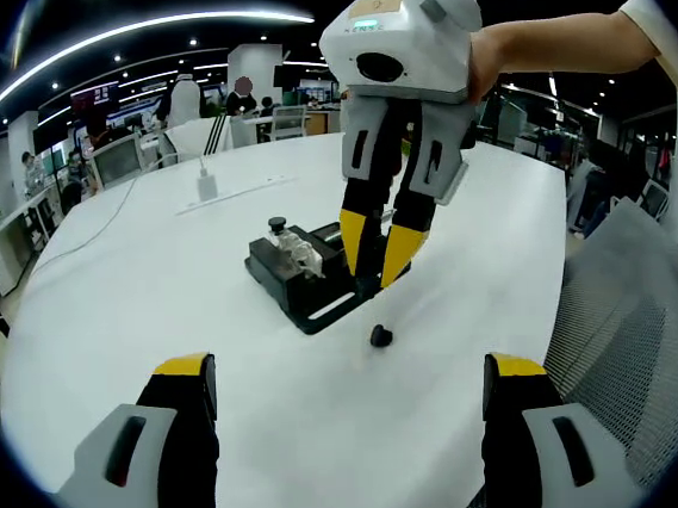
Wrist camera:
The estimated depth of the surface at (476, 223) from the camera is 0.386 metres.
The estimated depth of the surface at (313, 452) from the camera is 0.122 metres.
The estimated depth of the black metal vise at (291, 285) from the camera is 0.203 metres.
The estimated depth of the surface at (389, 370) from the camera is 0.175 metres.
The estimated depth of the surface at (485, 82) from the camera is 0.108 metres.
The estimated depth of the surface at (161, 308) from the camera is 0.218 metres.
